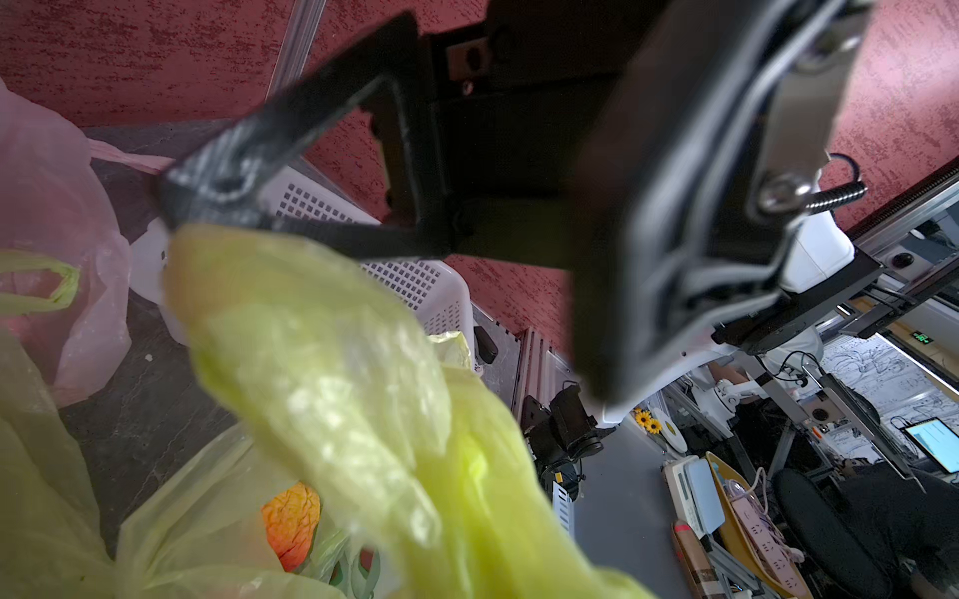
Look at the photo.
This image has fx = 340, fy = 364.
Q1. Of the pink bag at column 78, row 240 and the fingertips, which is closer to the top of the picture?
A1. The pink bag at column 78, row 240 is nearer the top of the picture than the fingertips.

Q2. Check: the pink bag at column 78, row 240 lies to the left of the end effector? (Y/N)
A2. Y

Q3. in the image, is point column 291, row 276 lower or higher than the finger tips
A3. In the image, point column 291, row 276 appears higher than the finger tips.

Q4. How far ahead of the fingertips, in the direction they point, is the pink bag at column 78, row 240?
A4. Roughly 0.168 metres ahead of the tips.

